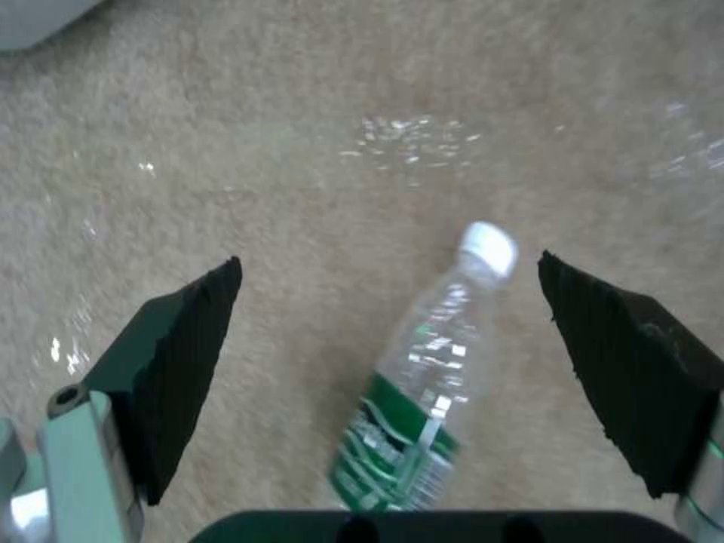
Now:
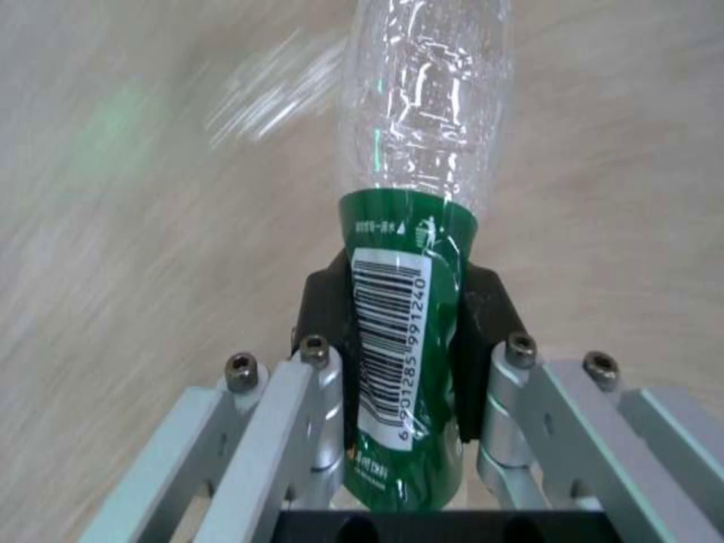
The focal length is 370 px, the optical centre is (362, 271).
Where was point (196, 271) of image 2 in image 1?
[348, 279]
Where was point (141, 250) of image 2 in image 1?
[315, 249]
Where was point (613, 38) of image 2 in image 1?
out of view
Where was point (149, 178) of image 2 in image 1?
[330, 198]
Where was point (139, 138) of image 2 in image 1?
[329, 165]
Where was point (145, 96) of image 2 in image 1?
[339, 135]
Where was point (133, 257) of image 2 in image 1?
[309, 251]
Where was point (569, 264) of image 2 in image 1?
hidden
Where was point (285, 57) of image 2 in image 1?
[447, 136]
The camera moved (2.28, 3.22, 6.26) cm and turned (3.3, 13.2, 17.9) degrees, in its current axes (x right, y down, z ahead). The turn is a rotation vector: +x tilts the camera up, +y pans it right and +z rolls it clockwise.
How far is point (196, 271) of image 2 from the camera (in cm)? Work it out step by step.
Same point in image 1: (348, 279)
Lens distortion: small
With the camera's turn undone = (348, 279) rotated by (-3.3, -13.2, -17.9) degrees = (268, 318)
Disparity in x = 268 - 196 = 72 px
Pixels from centre = 268 - 362 = -94 px
Depth = (focal length · move right - pixels from centre · move ahead) / disparity = (370 · 2.28 - (-94) · 6.26) / 72 = (843.6 - (-588.44)) / 72 = 1432.04 / 72 = 19.9 cm
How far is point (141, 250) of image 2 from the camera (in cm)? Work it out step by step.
Same point in image 1: (315, 249)
Lens distortion: small
With the camera's turn undone = (315, 249) rotated by (-3.3, -13.2, -17.9) degrees = (224, 300)
Disparity in x = 224 - 141 = 83 px
Pixels from centre = 224 - 362 = -138 px
Depth = (focal length · move right - pixels from centre · move ahead) / disparity = (370 · 2.28 - (-138) · 6.26) / 83 = (843.6 - (-863.88)) / 83 = 1707.48 / 83 = 20.6 cm
